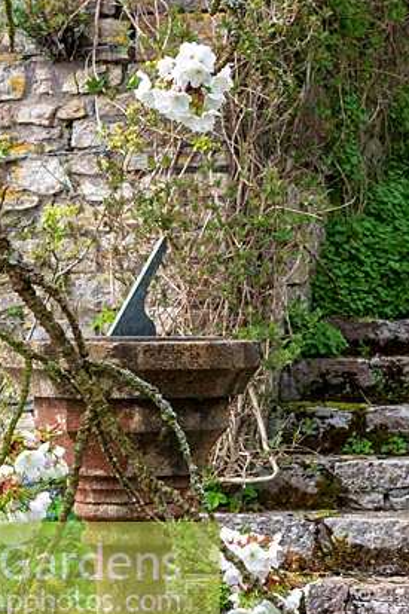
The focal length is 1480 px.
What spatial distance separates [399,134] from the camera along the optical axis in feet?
22.7

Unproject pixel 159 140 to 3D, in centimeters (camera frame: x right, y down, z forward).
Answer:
(-17, -63, 558)

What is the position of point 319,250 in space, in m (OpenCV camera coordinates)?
(0.47, -0.23, 6.08)

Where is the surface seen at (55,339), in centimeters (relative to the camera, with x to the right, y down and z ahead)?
(-19, 4, 193)

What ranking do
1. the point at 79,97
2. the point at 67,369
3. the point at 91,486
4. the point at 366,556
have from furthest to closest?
the point at 79,97
the point at 366,556
the point at 91,486
the point at 67,369

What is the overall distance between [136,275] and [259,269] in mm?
472

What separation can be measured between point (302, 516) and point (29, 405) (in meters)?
1.40

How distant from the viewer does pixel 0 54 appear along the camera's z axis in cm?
603

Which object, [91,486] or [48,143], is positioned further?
[48,143]

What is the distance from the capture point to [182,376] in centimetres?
279

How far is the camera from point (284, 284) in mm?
5555

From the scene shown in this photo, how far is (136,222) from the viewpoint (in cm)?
559

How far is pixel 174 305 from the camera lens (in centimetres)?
542

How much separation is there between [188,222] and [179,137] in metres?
0.33

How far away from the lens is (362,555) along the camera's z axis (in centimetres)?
495

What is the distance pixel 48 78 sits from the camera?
5.90 meters

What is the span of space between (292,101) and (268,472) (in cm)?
139

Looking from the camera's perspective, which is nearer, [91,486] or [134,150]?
[91,486]

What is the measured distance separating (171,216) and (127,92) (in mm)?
660

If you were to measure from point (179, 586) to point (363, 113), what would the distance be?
7.64ft

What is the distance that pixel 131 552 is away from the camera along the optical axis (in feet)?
9.25

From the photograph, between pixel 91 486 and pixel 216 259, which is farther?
pixel 216 259

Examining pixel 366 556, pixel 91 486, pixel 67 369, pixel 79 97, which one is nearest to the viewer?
pixel 67 369
